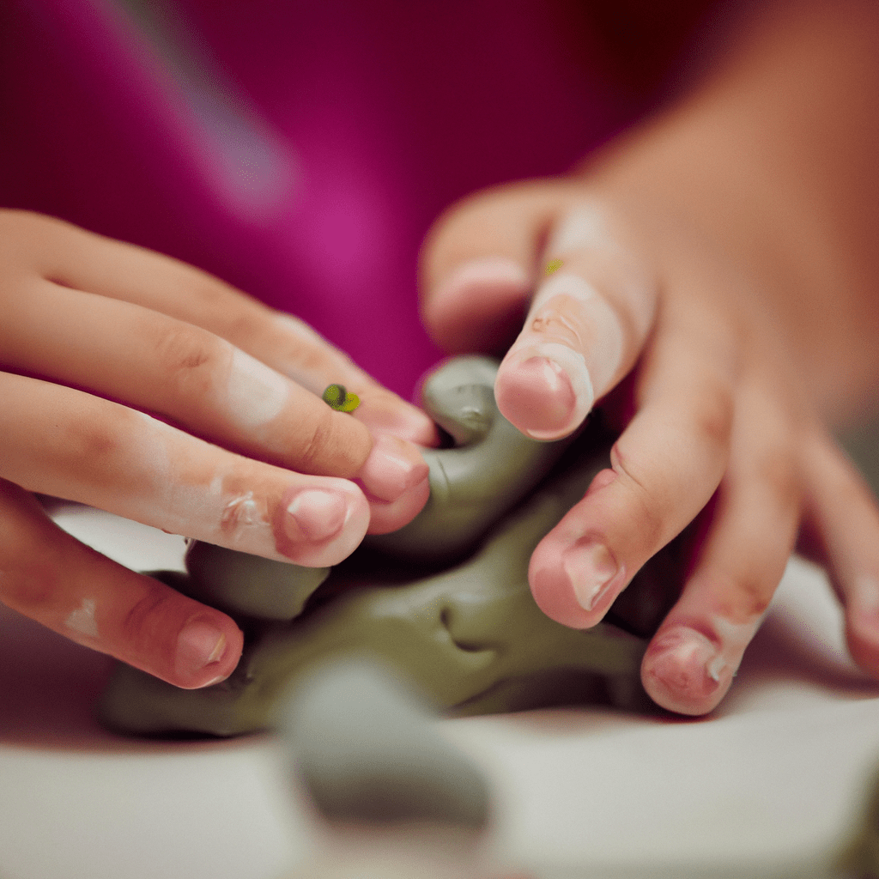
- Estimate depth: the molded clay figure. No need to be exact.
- About 5 inches
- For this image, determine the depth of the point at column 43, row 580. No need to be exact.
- About 5 inches
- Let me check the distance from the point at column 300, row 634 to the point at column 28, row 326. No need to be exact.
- About 2 inches
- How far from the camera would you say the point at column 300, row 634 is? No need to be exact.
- About 5 inches
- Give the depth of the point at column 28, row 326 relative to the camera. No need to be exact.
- About 5 inches
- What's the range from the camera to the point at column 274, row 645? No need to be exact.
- About 5 inches
